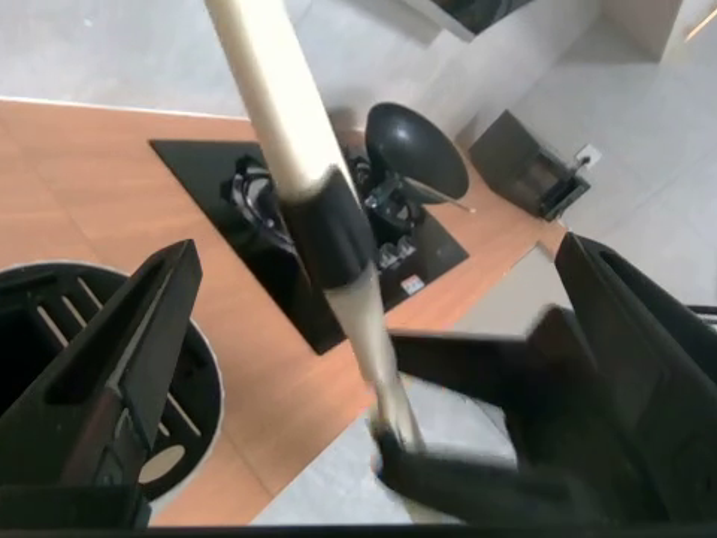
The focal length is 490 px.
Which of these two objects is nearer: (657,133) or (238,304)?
(238,304)

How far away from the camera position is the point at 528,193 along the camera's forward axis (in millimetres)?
1766

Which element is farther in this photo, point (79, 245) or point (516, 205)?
point (516, 205)

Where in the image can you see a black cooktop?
(302, 284)

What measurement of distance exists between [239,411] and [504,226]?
3.912 feet

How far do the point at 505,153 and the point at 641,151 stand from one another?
516 mm

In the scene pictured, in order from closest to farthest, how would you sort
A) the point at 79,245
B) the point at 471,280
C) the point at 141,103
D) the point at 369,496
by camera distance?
1. the point at 79,245
2. the point at 141,103
3. the point at 471,280
4. the point at 369,496

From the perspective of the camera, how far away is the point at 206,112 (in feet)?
2.866

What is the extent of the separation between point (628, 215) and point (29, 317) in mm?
2003

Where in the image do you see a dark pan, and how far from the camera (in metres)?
(414, 150), 1.140 metres

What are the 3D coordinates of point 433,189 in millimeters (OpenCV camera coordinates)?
(170, -179, 1091)

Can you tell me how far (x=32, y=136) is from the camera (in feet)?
1.865

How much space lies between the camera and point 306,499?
1.443m

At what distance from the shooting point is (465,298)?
1020 millimetres

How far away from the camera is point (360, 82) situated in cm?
110.3

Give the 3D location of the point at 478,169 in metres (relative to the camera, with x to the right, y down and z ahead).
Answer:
(0.440, -0.363, 1.777)

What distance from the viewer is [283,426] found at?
1.786 feet

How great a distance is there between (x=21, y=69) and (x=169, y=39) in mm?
206

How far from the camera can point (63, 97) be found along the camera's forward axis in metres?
0.642
